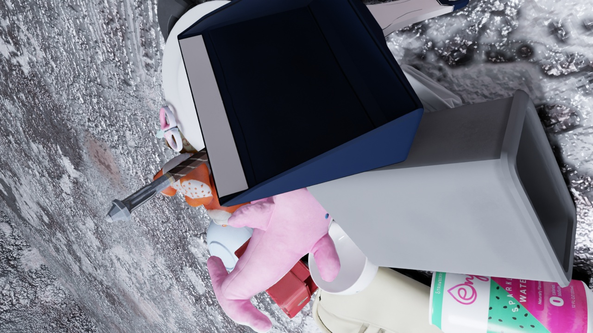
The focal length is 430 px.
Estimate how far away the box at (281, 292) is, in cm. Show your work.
Endpoints: (248, 239), (307, 303)
True size ≈ 14.7 cm
Size in the image = √((307 − 248)² + (303 − 239)²) = 87 px
Distance from the camera = focal length × true size ÷ size in the image = 430 × 14.7 ÷ 87 = 72.7 cm
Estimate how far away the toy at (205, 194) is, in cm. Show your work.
Endpoints: (164, 164), (227, 222)
True size ≈ 14.6 cm
Size in the image = √((227 − 164)² + (222 − 164)²) = 86 px
Distance from the camera = focal length × true size ÷ size in the image = 430 × 14.6 ÷ 86 = 73.0 cm
